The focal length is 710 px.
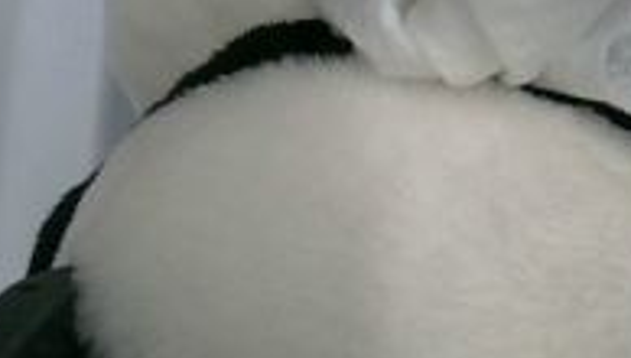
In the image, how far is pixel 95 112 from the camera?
0.23m

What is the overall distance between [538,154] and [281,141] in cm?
3.2

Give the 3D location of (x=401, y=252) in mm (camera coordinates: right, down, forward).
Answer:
(10, 9, 81)

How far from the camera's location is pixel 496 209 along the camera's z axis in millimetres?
84

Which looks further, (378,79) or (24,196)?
(24,196)

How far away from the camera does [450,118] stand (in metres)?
0.09

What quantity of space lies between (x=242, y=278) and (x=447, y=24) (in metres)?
0.04

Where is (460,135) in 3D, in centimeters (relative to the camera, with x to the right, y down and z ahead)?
(1.8, -0.5, 8.8)

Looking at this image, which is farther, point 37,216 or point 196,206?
point 37,216

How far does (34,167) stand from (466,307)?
0.18 metres

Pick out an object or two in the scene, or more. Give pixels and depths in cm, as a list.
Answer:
- plush panda (401, 353): 7.6 cm

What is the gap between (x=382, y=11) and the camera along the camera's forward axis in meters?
0.09

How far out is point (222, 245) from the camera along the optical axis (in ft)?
0.27

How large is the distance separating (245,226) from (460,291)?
1.03 inches

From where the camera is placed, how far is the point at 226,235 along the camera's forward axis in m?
0.08

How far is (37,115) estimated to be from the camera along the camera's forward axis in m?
0.23

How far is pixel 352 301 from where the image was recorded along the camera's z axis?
0.258 ft

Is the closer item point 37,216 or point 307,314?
point 307,314
